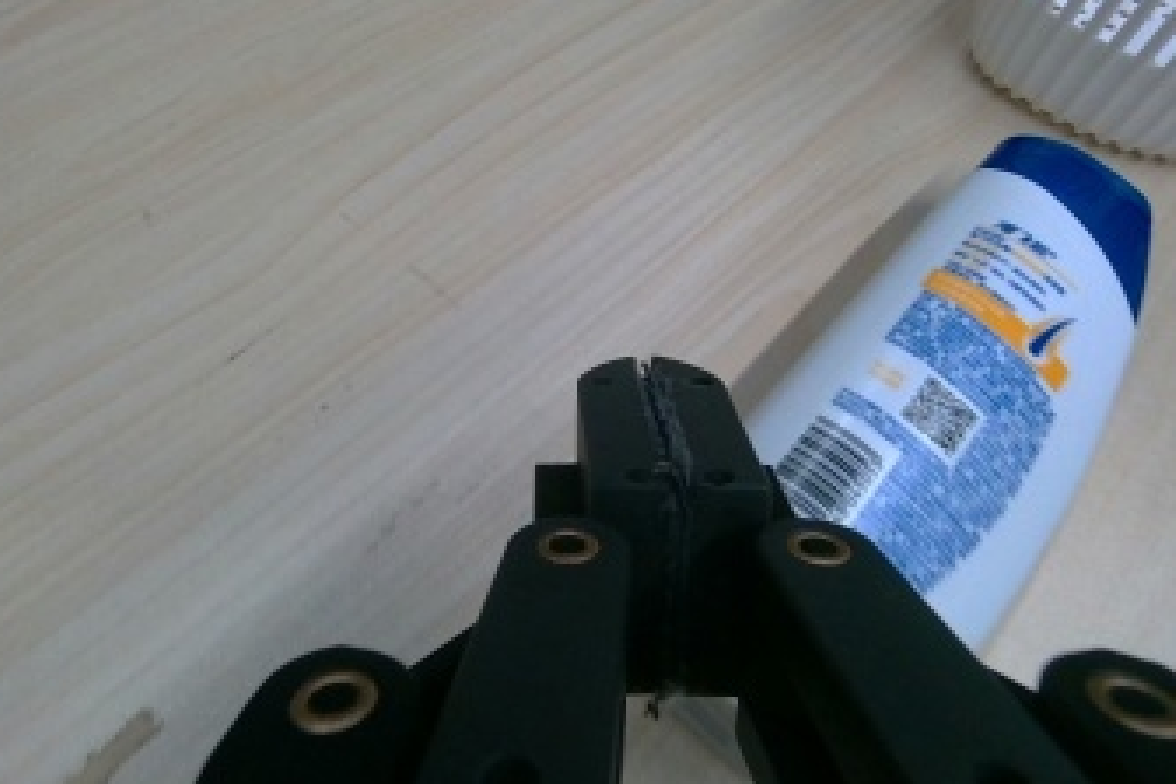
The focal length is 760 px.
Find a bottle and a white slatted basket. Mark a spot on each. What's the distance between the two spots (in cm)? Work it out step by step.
Bottle: at (971, 386), depth ≈ 15.0 cm
White slatted basket: at (1167, 40), depth ≈ 20.9 cm
Difference in the image plane ≈ 12.8 cm
Depth difference = 20.9 − 15.0 = 5.9 cm
Total distance = √(difference in the image plane² + depth difference²) = √(12.8² + 5.9²) = 14.1 cm
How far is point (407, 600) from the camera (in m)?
0.157
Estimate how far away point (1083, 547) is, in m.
0.174
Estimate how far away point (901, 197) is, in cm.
22.4
